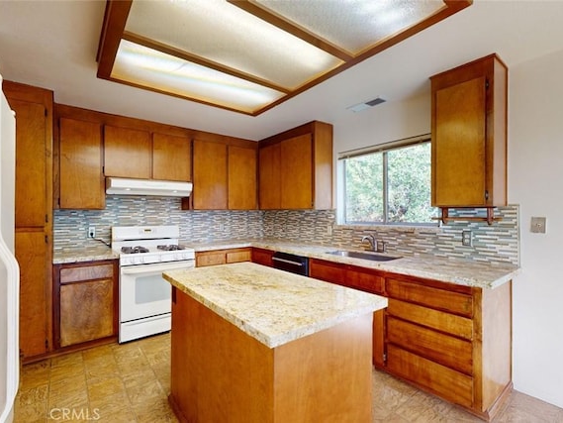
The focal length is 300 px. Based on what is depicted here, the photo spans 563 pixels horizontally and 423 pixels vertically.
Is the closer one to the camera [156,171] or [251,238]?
[156,171]

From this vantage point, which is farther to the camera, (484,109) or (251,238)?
(251,238)

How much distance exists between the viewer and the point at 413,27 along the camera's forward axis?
1.64 m

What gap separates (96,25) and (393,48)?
174 cm

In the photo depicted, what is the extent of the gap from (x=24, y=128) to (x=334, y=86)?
253 centimetres

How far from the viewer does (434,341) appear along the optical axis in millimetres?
2015

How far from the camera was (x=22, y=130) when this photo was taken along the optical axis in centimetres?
237

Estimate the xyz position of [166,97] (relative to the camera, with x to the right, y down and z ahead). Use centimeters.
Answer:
(-102, -102, 265)

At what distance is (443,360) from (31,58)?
11.2 feet

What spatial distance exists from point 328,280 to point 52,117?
290cm

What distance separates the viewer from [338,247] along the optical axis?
340 cm

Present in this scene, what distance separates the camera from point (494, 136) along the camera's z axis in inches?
79.3

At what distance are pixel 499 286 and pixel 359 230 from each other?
4.58 ft

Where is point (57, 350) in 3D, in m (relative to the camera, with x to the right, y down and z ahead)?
(-1.97, 1.22, 2.62)

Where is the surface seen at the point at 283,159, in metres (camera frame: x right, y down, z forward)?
(0.03, -0.67, 3.86)

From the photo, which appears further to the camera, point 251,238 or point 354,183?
point 251,238

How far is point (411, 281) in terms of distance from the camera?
2138 millimetres

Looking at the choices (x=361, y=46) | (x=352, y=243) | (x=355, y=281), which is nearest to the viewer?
(x=361, y=46)

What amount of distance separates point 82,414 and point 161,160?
2.47 m

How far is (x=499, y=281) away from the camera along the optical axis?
1824mm

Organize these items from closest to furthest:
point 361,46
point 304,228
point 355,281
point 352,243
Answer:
point 361,46, point 355,281, point 352,243, point 304,228

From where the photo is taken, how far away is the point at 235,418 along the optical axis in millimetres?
1270

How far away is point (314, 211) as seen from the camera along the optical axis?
384 cm
